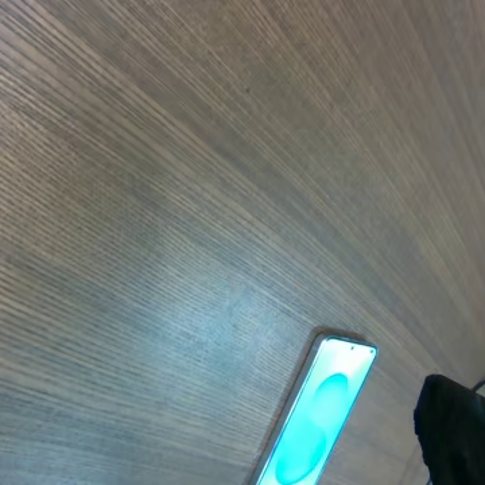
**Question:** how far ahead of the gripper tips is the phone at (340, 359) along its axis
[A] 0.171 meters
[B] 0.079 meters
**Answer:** A

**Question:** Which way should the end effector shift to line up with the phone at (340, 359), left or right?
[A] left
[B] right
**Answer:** B

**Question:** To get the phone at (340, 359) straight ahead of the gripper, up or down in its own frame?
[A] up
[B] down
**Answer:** B

